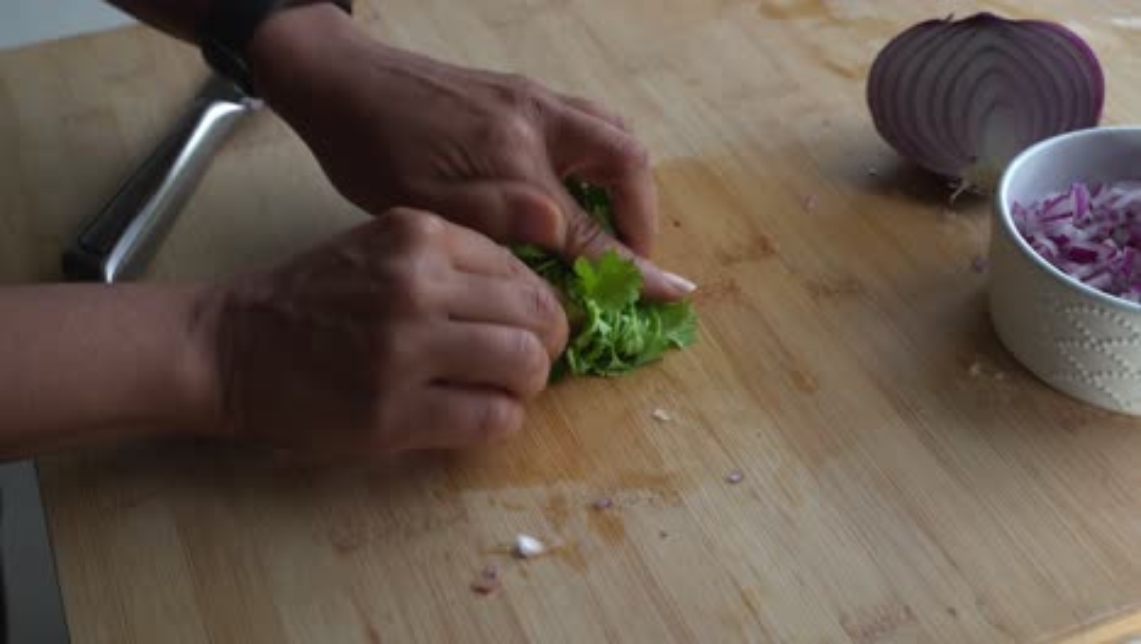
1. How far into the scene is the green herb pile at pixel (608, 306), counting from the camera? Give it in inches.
~24.3 inches.
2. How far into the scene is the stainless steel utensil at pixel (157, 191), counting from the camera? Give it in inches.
~26.9 inches.
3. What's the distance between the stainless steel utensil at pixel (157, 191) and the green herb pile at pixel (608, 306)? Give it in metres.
~0.182 metres.
